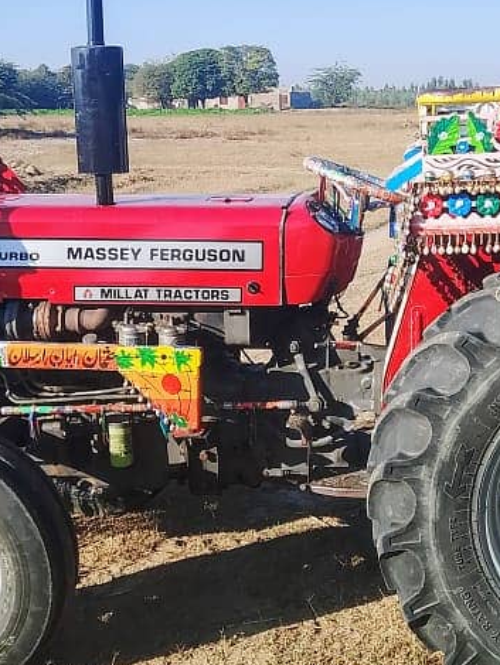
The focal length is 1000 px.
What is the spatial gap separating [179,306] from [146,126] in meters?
52.0

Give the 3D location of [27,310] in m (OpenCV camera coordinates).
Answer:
(-0.87, -0.09, 3.98)

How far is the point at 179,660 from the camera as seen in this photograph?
3752 mm

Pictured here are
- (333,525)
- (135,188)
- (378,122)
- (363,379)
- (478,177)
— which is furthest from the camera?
(378,122)

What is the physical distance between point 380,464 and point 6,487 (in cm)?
125

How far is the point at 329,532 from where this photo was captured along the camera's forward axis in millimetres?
4846

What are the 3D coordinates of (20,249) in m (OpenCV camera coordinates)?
(-0.88, -0.32, 3.91)

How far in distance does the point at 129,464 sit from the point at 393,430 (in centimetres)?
137

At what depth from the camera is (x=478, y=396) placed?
9.70 feet

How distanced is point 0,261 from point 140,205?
1.90 ft

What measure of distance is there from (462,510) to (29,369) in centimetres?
187

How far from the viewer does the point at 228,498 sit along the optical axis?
5.29m

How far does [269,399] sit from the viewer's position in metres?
4.02

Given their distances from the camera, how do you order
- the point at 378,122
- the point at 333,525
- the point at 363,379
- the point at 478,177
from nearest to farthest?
the point at 478,177, the point at 363,379, the point at 333,525, the point at 378,122

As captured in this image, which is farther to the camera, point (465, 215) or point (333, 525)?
point (333, 525)

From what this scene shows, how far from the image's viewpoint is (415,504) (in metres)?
3.04

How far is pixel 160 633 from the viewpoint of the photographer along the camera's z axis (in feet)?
13.0

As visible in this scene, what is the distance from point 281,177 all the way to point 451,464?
2096cm

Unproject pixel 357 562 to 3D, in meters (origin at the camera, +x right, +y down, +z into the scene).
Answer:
(0.49, 1.04, 4.52)

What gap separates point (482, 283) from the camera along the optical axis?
11.6 ft

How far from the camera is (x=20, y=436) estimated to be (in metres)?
4.10

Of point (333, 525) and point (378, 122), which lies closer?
point (333, 525)

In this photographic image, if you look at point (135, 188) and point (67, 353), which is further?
point (135, 188)
